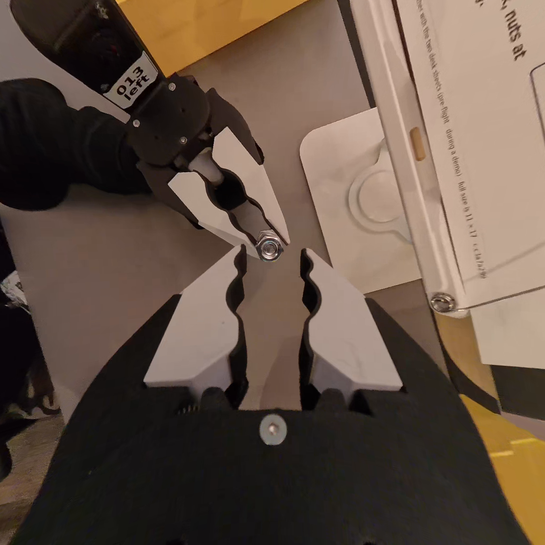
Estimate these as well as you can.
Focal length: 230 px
A string stretched from pixel 343,221 to pixel 354,86 would measure eighteen centimetres.
A string stretched from pixel 230,151 to pixel 165,144 would measure five centimetres.
A string stretched from pixel 134,75 to pixel 232,534 would measure twenty-three centimetres.
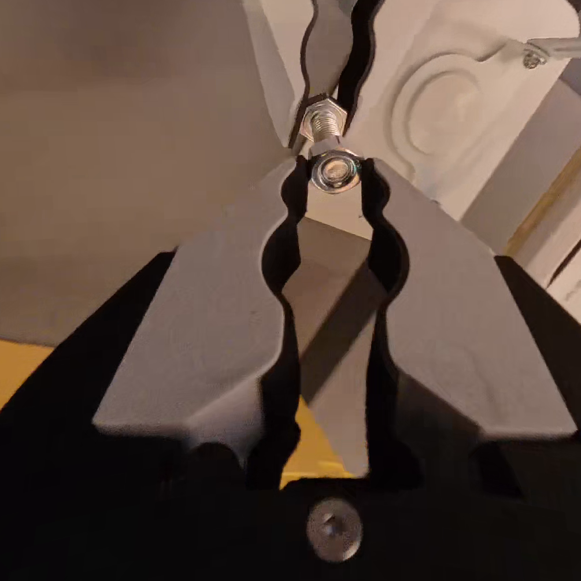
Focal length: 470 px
A string stretched from pixel 470,351 to pixel 333,88 would measure twenty-six centimetres.
A string stretched from pixel 184,366 to pixel 507,390 would measure five centimetres.
A string stretched from pixel 276,29 to pixel 256,308 would measure ten centimetres.
